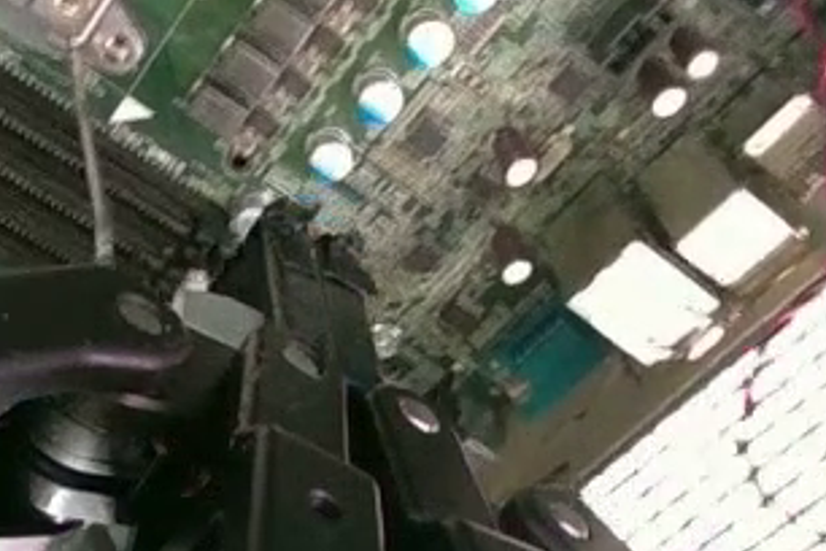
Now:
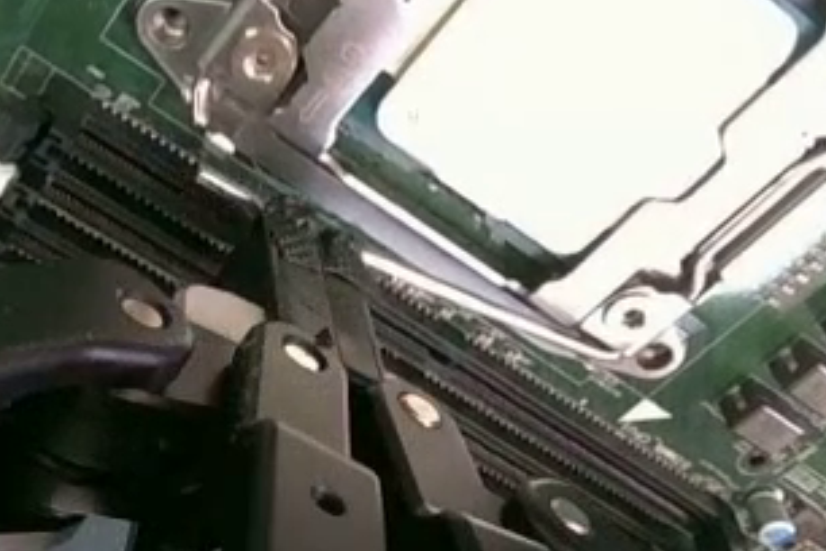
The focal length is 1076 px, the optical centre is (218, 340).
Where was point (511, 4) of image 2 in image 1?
out of view
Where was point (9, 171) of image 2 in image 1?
out of view
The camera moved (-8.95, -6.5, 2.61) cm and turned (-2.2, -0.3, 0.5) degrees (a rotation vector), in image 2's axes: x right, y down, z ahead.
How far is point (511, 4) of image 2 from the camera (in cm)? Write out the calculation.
In image 1: out of view, so can't triangulate
Depth: about 13.5 cm
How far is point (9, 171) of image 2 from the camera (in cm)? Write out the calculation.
In image 1: out of view, so can't triangulate
Depth: about 14.7 cm
